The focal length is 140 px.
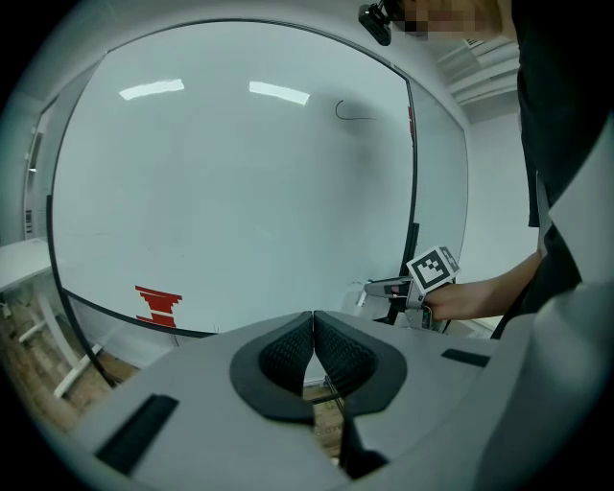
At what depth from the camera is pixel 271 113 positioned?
23.0cm

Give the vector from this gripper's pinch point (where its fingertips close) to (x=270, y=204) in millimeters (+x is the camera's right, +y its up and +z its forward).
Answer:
(-82, 128, 156)

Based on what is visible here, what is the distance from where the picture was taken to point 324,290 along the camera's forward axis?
332 millimetres

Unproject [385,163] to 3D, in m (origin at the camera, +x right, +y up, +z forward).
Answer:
(0.197, 0.208, 0.322)

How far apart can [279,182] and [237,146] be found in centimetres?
10.9

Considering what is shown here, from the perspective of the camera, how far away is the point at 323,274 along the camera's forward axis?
1.064 ft

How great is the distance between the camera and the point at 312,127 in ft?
0.84

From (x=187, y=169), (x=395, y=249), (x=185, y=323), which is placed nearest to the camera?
(x=187, y=169)

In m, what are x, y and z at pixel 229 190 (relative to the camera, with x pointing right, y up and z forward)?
(-0.146, 0.099, 0.240)

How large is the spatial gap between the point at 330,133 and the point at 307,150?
2.79 inches

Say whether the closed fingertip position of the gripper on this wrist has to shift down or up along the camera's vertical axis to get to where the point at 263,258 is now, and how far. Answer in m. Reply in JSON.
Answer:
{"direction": "up", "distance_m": 0.024}

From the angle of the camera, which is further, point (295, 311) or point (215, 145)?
point (295, 311)

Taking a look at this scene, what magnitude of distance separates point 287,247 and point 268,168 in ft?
0.53

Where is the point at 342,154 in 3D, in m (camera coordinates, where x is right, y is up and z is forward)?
(0.075, 0.197, 0.288)

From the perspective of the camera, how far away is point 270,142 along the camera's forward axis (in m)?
0.24

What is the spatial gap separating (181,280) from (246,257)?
15.1 centimetres

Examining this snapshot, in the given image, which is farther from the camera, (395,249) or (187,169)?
(395,249)

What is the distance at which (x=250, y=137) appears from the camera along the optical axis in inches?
9.07

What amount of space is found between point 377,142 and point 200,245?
1.545ft

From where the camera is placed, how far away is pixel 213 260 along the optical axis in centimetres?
25.2

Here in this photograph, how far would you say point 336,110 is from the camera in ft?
0.86

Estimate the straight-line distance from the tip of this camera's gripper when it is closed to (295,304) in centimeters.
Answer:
22.8

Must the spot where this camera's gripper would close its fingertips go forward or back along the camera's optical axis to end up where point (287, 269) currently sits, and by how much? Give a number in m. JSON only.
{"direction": "forward", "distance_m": 0.189}

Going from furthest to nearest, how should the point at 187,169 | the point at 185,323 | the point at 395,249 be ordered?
the point at 395,249 → the point at 185,323 → the point at 187,169

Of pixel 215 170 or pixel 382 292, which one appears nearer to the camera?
pixel 215 170

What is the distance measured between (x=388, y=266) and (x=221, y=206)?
16.94 inches

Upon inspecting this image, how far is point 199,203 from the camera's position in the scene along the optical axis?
0.23 metres
